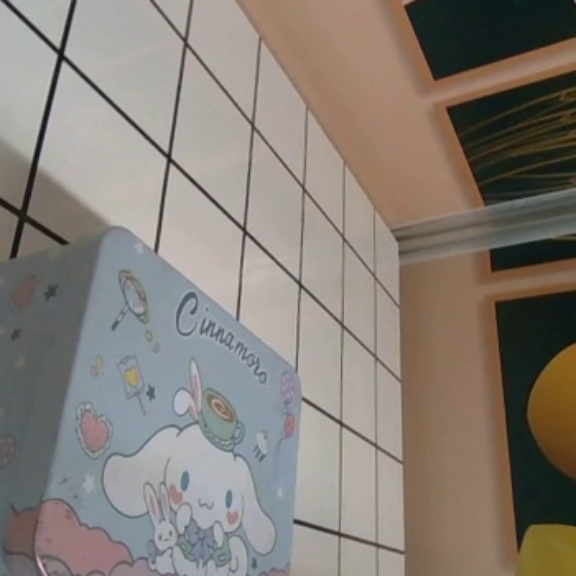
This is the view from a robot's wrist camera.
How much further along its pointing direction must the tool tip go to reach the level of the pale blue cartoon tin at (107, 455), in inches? The pale blue cartoon tin at (107, 455) is 4.3 in ahead.
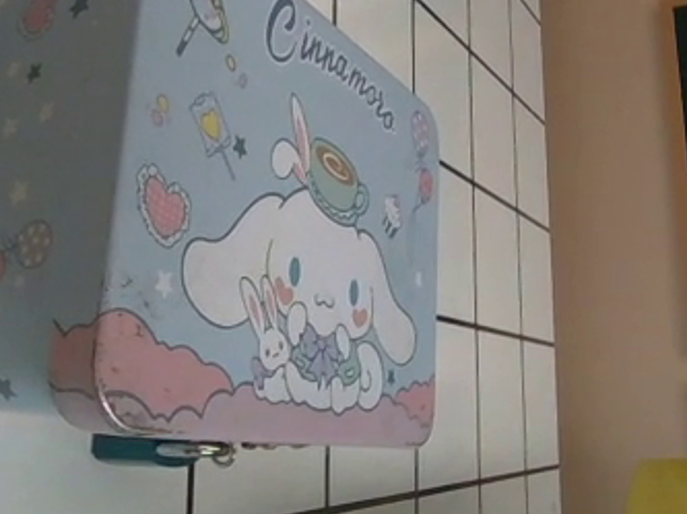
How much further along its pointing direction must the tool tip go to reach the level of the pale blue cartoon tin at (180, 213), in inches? The pale blue cartoon tin at (180, 213) is 3.9 in ahead.
